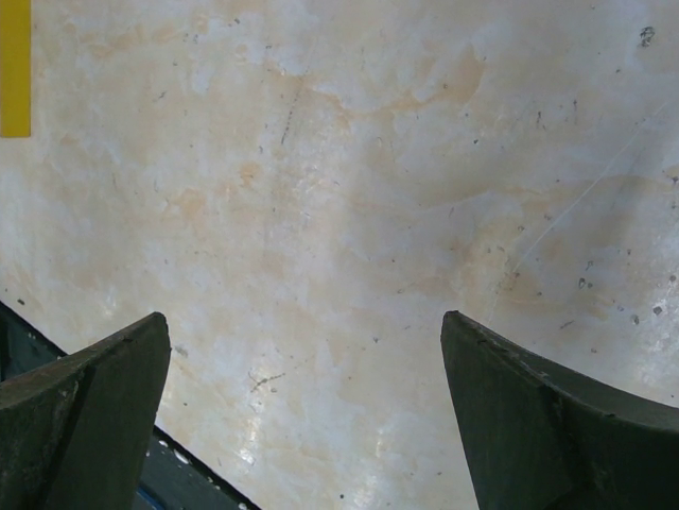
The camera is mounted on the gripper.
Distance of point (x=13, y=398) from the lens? about 3.0 inches
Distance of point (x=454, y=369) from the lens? about 5.4 inches
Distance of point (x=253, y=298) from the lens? about 10.0 inches
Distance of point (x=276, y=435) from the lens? about 10.6 inches
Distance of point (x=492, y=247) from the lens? about 7.3 inches
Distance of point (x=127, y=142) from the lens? about 10.7 inches
